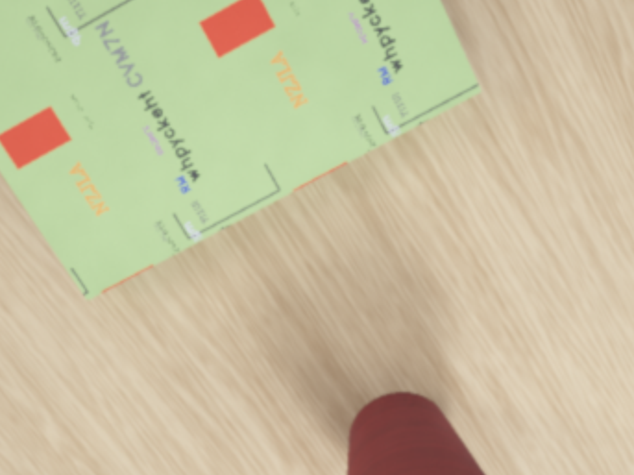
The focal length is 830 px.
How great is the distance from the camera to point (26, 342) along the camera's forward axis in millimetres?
385

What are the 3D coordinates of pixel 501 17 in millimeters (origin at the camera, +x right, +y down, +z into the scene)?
(79, -93, 353)

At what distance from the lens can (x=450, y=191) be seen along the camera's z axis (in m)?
0.37

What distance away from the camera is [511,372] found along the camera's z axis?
1.322 feet

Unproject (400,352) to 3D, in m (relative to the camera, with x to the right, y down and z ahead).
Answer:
(0.040, 0.055, 0.397)

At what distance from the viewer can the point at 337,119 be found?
13.42 inches

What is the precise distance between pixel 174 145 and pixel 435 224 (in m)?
0.12

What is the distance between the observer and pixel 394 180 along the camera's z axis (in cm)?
37.2

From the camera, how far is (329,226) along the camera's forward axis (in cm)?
37.6

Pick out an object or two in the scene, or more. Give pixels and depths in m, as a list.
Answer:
- book [202,47]: 0.330 m

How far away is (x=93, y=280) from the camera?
1.166ft

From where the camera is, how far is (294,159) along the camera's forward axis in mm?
345
